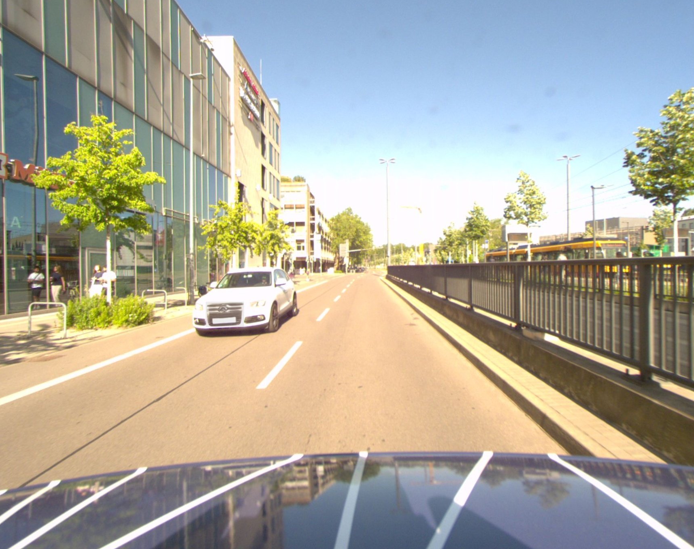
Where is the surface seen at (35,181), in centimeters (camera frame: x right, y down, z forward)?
(-868, -261, 1071)

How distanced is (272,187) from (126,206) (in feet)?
108

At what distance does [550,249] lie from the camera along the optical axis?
111 ft

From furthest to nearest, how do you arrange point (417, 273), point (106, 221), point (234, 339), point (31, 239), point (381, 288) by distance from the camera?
point (381, 288) > point (31, 239) > point (417, 273) > point (106, 221) > point (234, 339)

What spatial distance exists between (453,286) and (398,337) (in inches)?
82.1

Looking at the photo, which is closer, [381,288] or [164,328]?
[164,328]

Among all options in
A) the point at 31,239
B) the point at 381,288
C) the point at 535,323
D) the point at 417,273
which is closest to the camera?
the point at 535,323

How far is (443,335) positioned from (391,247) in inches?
1542

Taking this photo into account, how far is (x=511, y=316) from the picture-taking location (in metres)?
5.55

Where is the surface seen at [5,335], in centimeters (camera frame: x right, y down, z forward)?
(-893, 159, 1015)

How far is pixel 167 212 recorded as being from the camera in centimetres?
2127

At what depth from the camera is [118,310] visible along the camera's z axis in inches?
437

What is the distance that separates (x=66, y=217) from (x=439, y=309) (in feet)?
35.1

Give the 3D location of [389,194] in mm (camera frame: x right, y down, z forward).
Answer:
(5509, -10181, 46341)

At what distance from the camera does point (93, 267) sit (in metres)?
15.7

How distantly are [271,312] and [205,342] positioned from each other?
1701 millimetres

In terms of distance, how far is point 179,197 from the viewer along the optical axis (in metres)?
22.6

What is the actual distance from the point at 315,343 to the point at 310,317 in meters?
4.22

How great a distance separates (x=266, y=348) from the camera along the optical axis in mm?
7967

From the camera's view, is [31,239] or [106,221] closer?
[106,221]

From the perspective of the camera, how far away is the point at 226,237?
66.5ft

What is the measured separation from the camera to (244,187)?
33.9m

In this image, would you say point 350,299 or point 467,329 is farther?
point 350,299
